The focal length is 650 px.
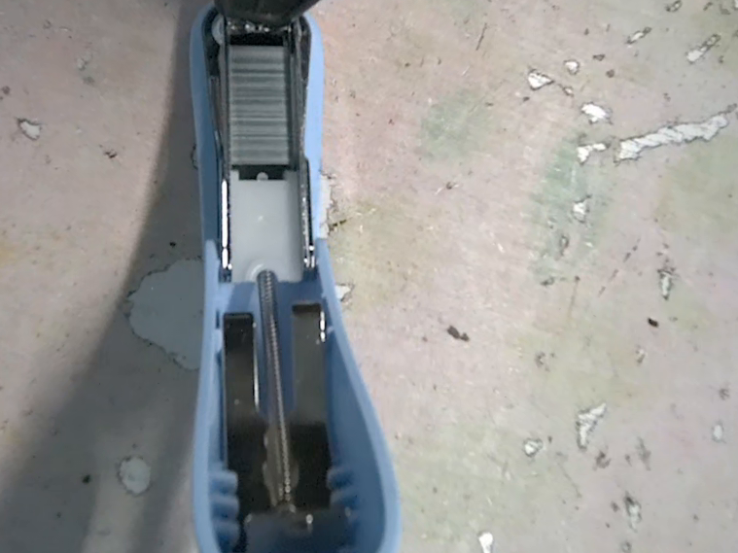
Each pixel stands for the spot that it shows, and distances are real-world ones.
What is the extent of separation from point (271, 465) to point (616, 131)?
11.3 cm

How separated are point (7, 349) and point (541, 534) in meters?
0.122

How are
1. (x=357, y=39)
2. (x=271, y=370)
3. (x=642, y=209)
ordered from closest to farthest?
(x=271, y=370), (x=357, y=39), (x=642, y=209)

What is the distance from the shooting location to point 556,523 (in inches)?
6.30

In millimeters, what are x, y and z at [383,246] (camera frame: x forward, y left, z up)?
(149, -2, 6)

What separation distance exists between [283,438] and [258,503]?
1.0cm

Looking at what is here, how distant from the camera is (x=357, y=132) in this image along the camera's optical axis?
147 mm

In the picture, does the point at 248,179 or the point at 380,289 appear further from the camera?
the point at 380,289

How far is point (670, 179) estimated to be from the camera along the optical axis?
0.170 m

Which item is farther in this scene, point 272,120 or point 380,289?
point 380,289

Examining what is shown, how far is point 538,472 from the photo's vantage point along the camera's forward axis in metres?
0.159

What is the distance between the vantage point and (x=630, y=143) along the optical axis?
0.167m

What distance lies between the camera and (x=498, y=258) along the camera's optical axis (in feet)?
0.514

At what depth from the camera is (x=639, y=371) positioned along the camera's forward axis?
6.56 inches

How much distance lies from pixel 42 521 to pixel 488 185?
11.6 cm

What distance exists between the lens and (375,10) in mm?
148

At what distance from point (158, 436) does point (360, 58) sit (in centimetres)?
8.9

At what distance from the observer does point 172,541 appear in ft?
0.445

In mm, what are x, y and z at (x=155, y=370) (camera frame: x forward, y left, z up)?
(135, 45, -18)

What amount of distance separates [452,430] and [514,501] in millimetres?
21

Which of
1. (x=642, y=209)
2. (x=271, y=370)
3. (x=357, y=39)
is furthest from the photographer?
(x=642, y=209)

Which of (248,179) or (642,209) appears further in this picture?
(642,209)

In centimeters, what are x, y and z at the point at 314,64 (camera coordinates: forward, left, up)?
(12.7, 1.2, 3.9)
